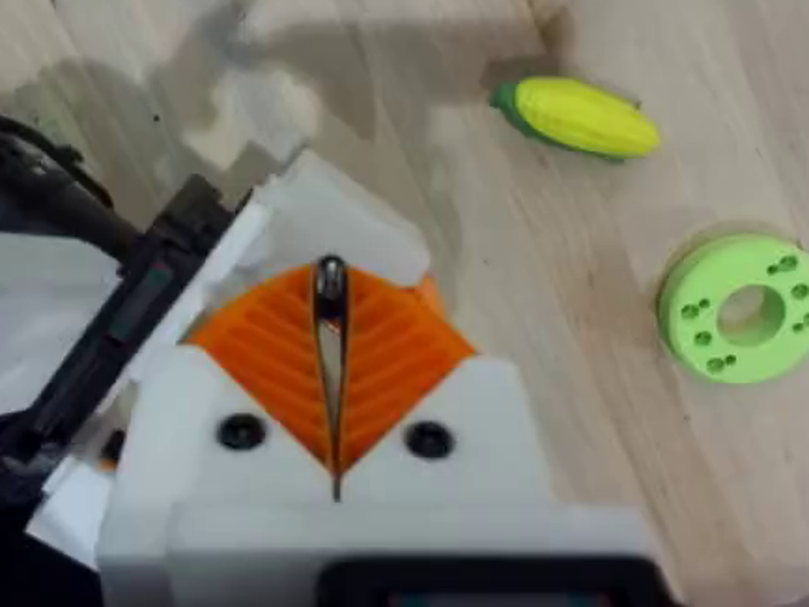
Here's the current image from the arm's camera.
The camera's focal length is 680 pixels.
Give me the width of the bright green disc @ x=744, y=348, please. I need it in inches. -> 3.4 inches
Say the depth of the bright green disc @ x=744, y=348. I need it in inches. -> 15.5 inches
